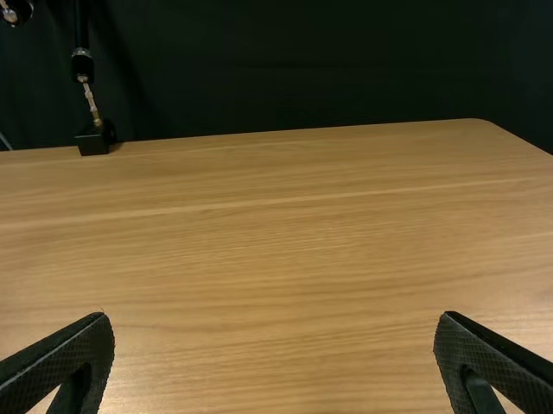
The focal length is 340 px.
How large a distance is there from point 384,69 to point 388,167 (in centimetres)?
26.4

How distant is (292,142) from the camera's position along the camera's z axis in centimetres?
56.1

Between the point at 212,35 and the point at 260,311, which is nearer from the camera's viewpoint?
the point at 260,311

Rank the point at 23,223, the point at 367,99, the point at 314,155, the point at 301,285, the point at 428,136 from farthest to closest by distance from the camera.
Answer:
1. the point at 367,99
2. the point at 428,136
3. the point at 314,155
4. the point at 23,223
5. the point at 301,285

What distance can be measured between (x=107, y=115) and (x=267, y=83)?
0.328 m

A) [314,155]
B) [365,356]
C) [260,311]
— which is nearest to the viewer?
[365,356]

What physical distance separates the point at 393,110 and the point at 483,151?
0.710ft

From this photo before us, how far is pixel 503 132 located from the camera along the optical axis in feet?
1.857

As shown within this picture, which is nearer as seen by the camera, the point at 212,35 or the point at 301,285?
the point at 301,285

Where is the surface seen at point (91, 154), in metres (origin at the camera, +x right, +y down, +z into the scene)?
(-0.297, -0.089, 0.551)

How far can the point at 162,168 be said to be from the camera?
19.71 inches

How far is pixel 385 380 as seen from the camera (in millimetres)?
227

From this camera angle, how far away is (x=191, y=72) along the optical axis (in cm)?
63.2

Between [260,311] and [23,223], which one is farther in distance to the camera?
[23,223]

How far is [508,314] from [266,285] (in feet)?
0.653

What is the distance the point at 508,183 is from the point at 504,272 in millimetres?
184

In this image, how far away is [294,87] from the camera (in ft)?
2.136

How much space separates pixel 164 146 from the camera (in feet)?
1.866

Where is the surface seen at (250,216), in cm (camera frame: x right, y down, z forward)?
(-2.4, 1.0, 39.1)

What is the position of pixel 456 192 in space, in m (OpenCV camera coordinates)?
(0.232, -0.020, 0.417)

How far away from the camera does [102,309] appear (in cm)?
28.6

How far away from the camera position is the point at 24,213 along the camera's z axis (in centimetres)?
41.6

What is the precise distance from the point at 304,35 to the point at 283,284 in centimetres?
48.7
